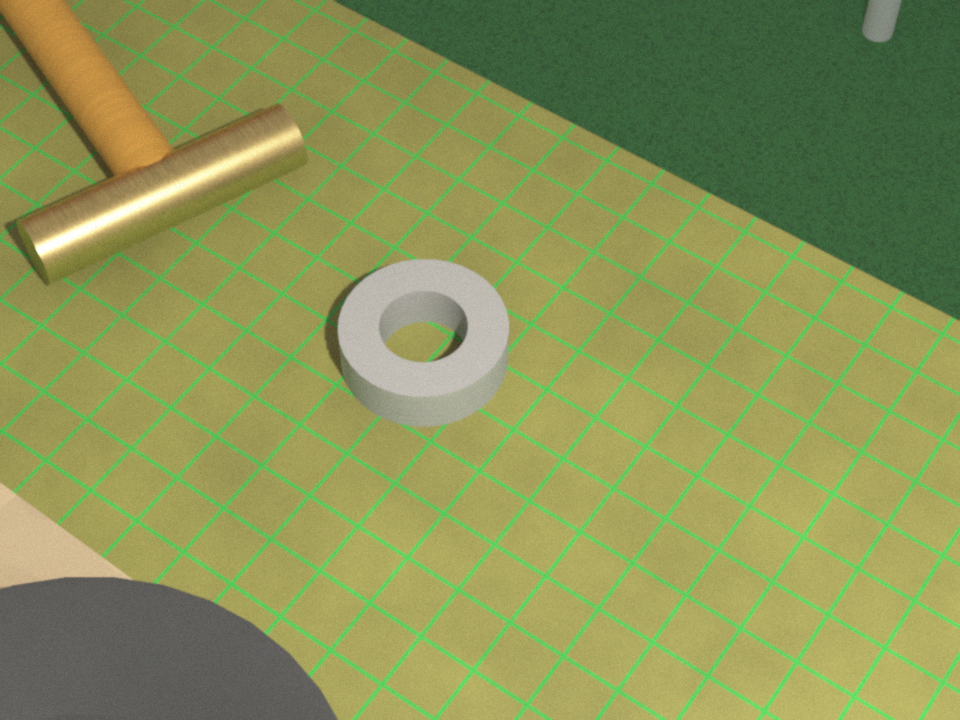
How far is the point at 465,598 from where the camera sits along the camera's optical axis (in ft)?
1.931

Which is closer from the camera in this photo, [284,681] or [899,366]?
[284,681]

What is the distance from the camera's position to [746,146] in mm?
1529

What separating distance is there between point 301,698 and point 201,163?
0.222 metres

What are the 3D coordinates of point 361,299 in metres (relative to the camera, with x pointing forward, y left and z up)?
(0.637, 0.043, 0.022)

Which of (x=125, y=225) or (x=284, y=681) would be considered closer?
(x=284, y=681)

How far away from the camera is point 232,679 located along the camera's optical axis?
21.84 inches

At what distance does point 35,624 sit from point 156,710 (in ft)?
0.158

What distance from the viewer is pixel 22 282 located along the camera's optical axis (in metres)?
0.665

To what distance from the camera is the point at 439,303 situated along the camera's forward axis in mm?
644

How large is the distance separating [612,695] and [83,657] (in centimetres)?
17.0

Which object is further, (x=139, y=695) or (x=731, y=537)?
(x=731, y=537)

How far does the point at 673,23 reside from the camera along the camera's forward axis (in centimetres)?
161.7

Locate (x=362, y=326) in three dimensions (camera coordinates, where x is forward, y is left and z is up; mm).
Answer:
(630, 42, 12)

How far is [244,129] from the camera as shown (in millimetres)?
675

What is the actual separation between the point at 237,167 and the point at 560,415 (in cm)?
15.8

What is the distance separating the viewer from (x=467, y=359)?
622 millimetres
